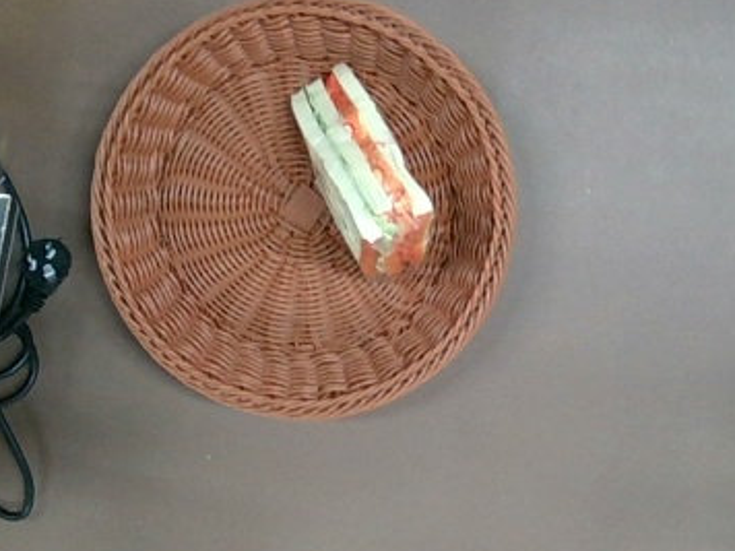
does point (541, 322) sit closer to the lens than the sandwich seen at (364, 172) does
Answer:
nope
